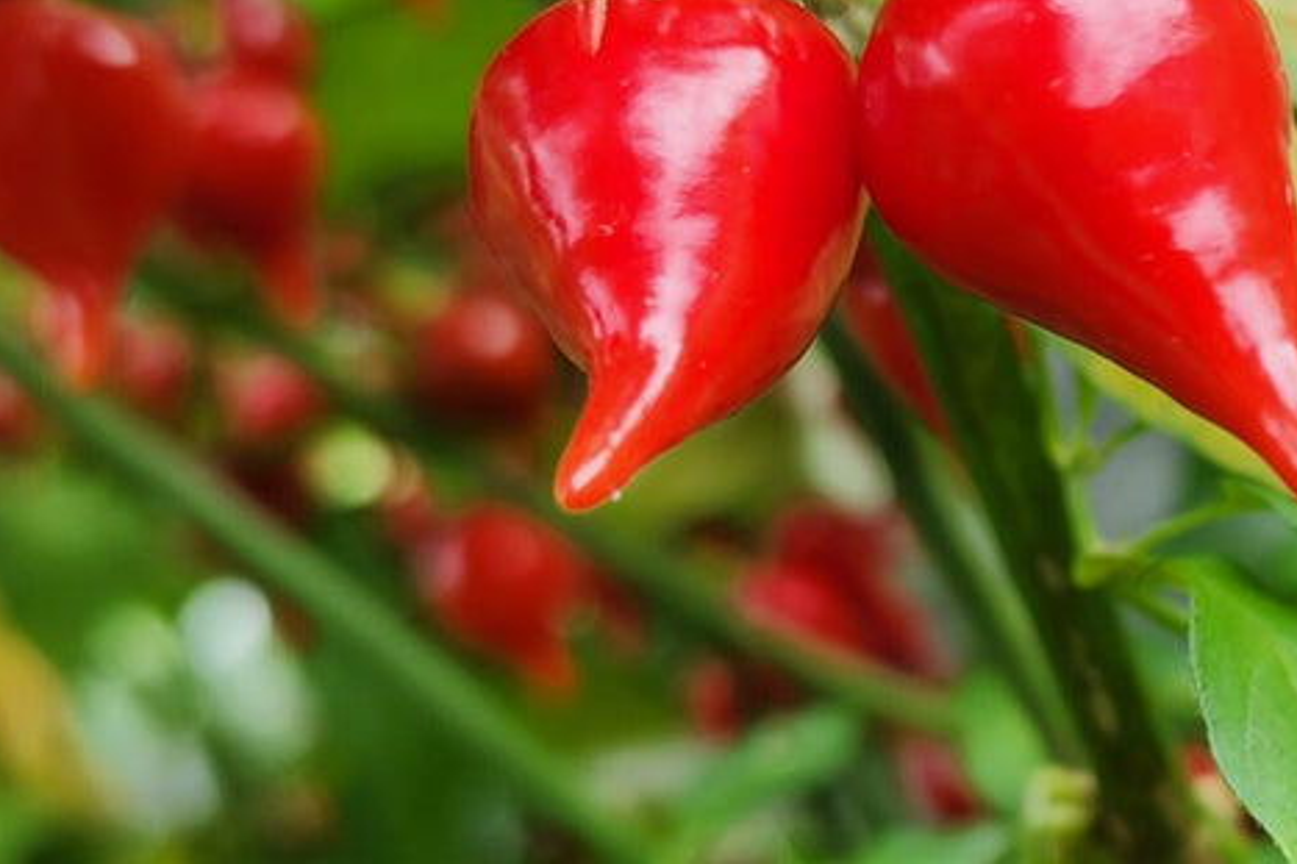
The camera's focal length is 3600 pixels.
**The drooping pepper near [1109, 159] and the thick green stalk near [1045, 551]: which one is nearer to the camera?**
The drooping pepper.

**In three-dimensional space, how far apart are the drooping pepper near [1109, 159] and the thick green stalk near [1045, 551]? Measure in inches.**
1.4 inches.

